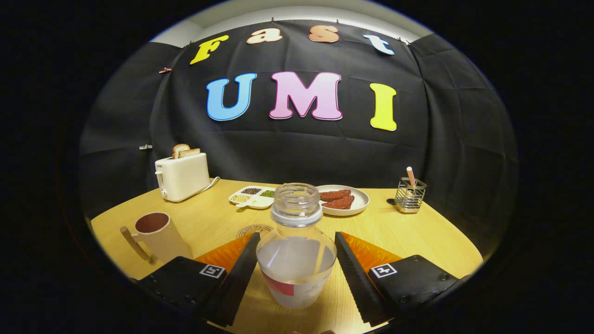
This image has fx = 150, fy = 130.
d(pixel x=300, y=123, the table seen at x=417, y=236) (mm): 664
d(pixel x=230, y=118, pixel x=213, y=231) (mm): 637
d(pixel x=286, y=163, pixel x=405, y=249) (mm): 617
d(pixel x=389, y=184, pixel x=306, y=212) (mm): 781
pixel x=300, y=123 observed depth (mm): 666
